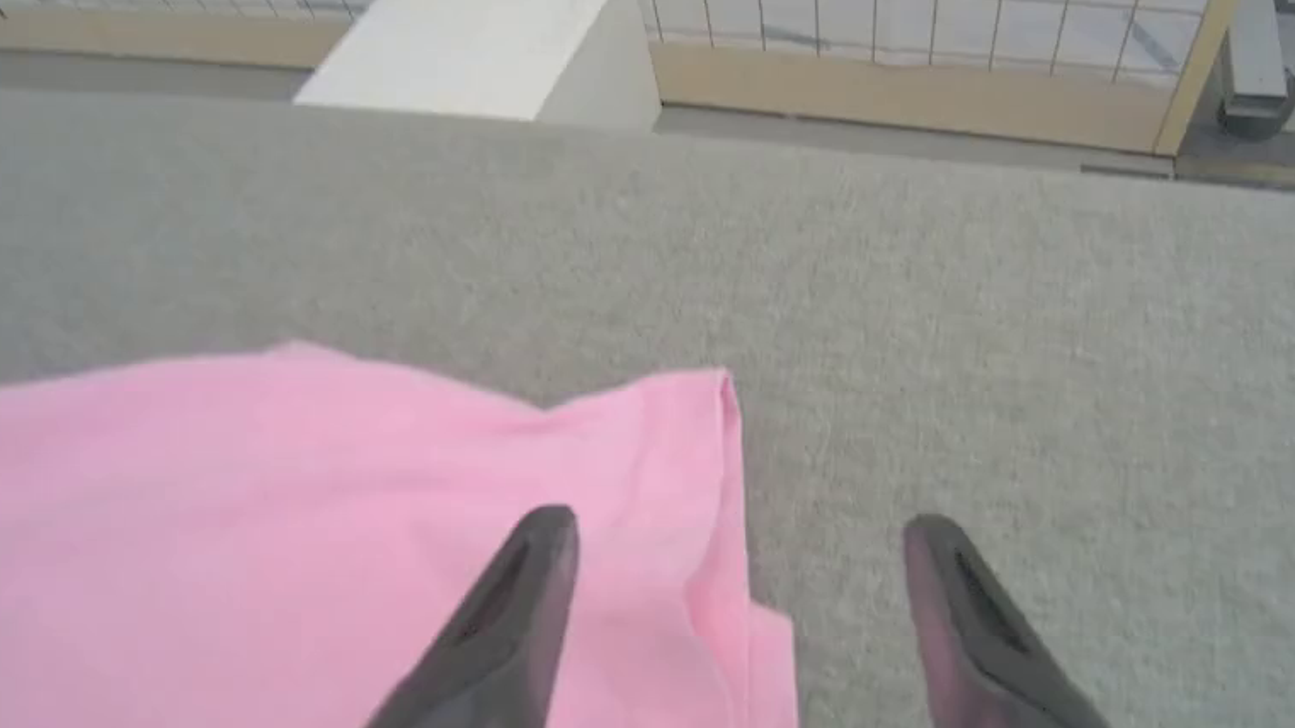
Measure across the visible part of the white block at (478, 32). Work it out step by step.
Actual size ~ 25.1 cm
Opposite edges: (354, 23), (647, 46)
Size in the image = sqrt((647 - 354)**2 + (46 - 23)**2) = 294 px
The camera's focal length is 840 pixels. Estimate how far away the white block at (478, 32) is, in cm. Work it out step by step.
Depth = focal length * actual size / size in the image = 840 * 25.1 / 294 = 71.7 cm
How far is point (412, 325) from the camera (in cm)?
22.3
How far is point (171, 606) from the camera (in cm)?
16.1
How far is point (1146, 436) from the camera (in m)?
0.182
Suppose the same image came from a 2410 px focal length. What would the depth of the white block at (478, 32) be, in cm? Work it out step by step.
Depth = focal length * actual size / size in the image = 2410 * 25.1 / 294 = 205.8 cm
